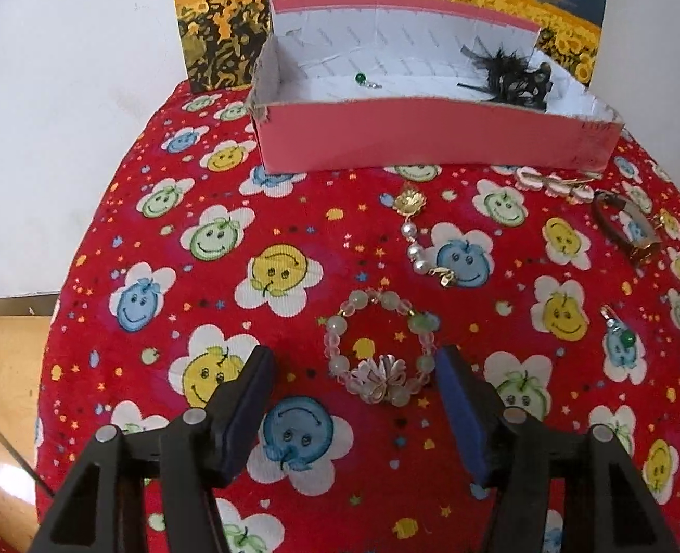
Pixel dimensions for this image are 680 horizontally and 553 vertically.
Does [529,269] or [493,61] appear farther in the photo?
[493,61]

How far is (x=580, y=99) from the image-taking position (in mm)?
202

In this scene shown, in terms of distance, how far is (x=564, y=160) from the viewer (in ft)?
0.59

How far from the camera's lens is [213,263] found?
147mm

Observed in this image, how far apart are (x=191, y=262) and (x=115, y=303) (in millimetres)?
49

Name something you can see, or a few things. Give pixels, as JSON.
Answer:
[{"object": "beaded bracelet", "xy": [381, 349]}]

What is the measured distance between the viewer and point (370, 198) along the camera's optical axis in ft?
0.55

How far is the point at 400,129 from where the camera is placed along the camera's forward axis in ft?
0.52

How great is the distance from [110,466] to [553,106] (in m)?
0.40

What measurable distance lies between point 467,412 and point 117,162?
1.724ft

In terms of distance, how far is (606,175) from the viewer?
7.50 inches

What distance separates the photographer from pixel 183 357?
122mm

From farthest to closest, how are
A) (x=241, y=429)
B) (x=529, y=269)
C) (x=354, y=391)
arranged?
(x=529, y=269) > (x=354, y=391) > (x=241, y=429)

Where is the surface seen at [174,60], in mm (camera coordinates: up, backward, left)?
(257, -279, 202)

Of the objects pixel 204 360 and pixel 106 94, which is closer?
pixel 204 360

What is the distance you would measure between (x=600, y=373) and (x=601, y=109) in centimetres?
23.1

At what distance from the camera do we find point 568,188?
16.8cm

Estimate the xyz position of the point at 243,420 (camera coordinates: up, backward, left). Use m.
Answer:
(-0.040, -0.080, 0.027)
